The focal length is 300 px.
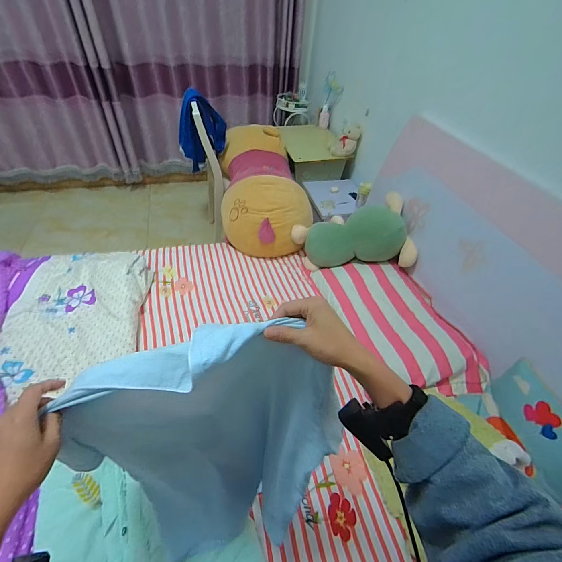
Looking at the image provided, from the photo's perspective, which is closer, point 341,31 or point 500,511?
point 500,511

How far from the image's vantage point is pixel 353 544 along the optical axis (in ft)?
2.554

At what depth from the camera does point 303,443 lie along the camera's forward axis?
18.40 inches

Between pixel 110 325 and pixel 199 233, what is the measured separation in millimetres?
1284

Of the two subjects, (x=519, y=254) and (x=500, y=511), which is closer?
(x=500, y=511)

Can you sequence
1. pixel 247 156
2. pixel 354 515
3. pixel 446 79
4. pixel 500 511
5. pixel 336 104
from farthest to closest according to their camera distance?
pixel 336 104 → pixel 247 156 → pixel 446 79 → pixel 354 515 → pixel 500 511

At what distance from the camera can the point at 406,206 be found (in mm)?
1410

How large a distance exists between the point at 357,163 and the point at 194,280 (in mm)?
1348

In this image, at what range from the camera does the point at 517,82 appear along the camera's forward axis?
1.049 meters

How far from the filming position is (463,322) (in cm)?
122.2

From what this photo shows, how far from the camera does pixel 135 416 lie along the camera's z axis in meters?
0.401

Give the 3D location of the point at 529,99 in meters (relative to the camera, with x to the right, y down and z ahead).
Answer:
(0.820, -0.598, 0.996)

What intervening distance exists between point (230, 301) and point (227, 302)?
0.67 inches

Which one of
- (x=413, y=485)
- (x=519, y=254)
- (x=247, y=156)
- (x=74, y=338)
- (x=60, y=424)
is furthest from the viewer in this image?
(x=247, y=156)

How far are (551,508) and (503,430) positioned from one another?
781 mm

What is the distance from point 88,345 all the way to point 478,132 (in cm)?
164.5

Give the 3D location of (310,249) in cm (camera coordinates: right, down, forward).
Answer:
(14.4, -15.4, 147.4)

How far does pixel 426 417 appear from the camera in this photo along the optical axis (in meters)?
0.307

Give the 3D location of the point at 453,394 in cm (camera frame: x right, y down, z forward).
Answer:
(60.5, 40.0, 106.2)

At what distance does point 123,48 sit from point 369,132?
1828 millimetres

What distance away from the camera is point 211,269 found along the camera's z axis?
1.486 meters

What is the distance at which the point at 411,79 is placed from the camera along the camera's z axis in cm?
152.9

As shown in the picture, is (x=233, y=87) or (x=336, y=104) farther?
(x=233, y=87)
